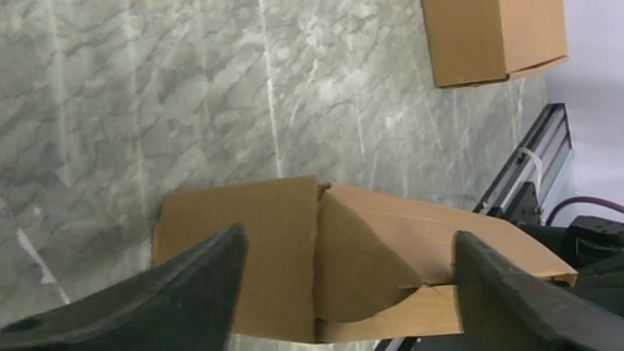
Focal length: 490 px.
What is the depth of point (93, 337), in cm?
6.9
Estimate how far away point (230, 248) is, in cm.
13.4
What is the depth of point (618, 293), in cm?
26.6
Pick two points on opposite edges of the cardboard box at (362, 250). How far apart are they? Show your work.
Physical size ≈ 5.4 cm
Opposite edges: (360, 189), (367, 338)
Apparent size = √((367 − 360)² + (338 − 189)²) = 149 px
